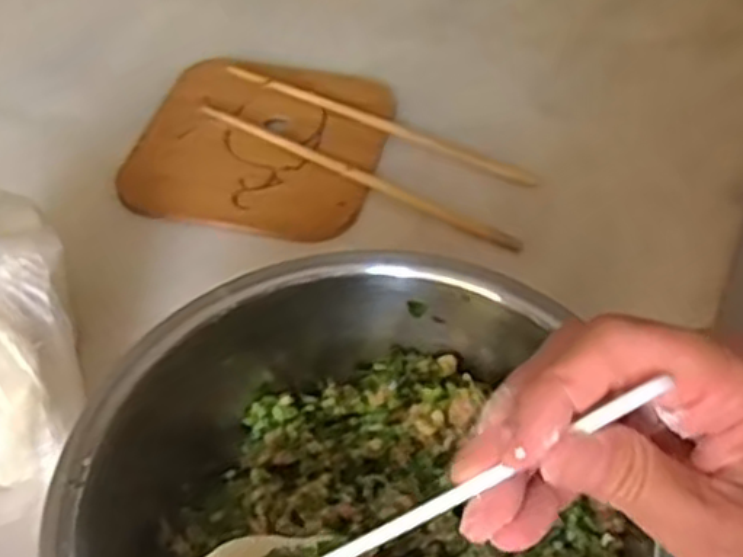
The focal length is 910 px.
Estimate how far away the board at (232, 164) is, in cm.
60.8
